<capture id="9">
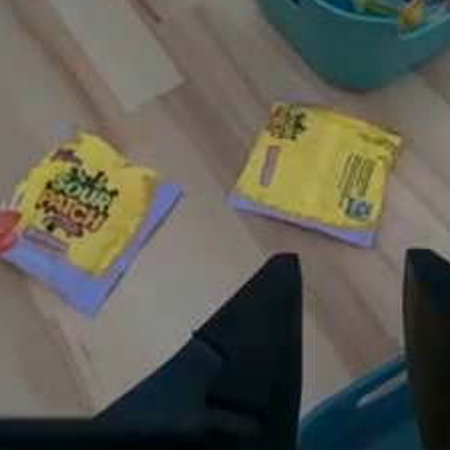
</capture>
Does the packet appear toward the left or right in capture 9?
right

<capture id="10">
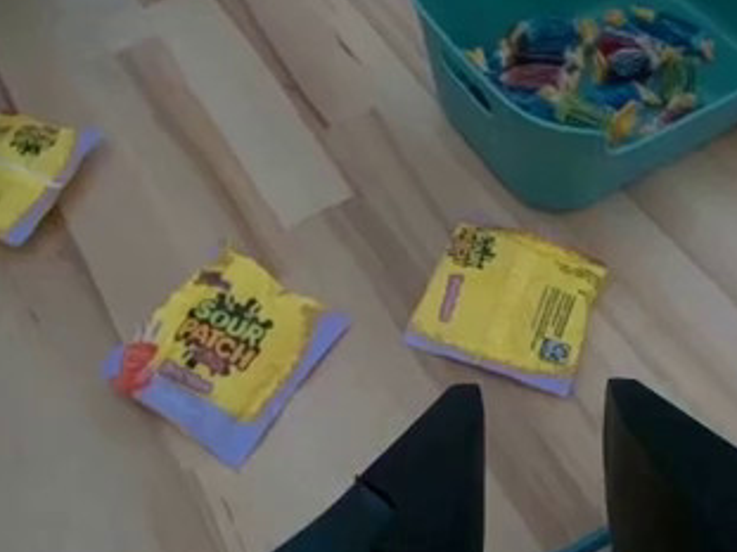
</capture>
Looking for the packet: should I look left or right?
right

